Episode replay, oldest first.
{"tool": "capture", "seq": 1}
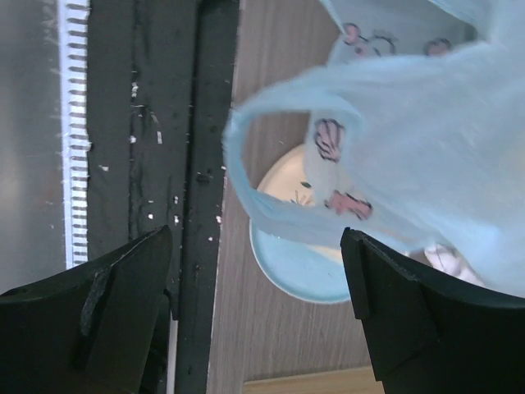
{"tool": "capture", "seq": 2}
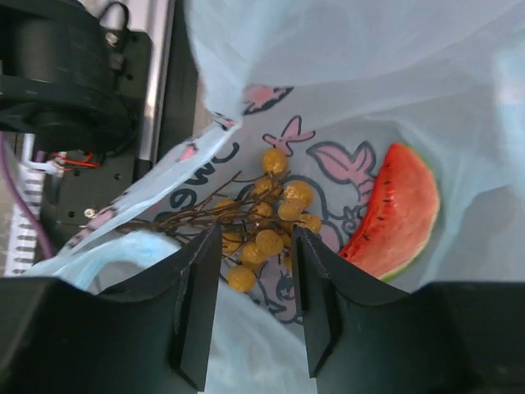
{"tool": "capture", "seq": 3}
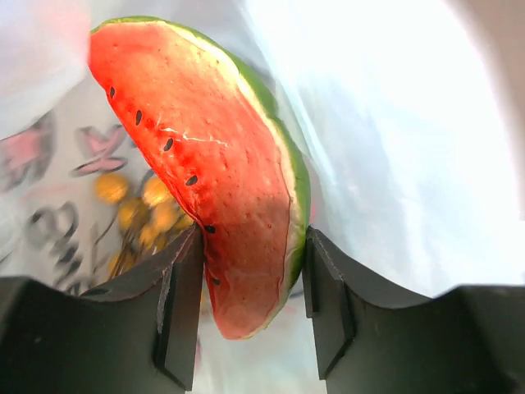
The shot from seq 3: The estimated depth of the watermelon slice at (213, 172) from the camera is 0.12 m.
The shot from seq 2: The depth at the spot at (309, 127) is 0.32 m.
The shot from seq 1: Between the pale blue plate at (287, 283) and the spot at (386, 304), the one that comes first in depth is the spot at (386, 304).
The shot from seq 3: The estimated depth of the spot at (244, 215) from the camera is 0.12 m.
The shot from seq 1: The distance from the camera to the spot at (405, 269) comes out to 0.10 m.
